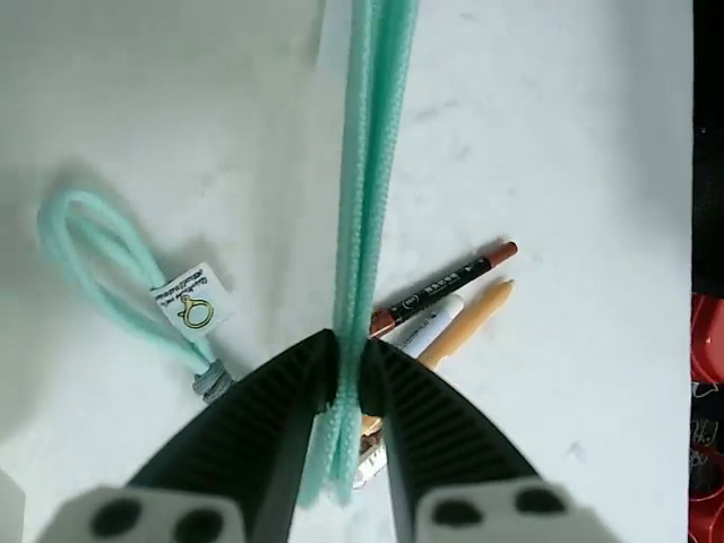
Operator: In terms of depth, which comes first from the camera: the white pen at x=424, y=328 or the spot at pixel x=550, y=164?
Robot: The white pen at x=424, y=328, I think.
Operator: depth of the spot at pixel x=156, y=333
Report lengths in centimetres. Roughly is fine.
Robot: I'd say 22 centimetres.
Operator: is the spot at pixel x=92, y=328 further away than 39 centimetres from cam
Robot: No
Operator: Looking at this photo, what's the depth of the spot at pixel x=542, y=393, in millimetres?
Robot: Roughly 365 millimetres.
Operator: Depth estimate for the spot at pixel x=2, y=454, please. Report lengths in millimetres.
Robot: Estimated at 194 millimetres.
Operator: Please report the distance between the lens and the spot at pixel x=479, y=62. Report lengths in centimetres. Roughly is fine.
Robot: Roughly 29 centimetres.
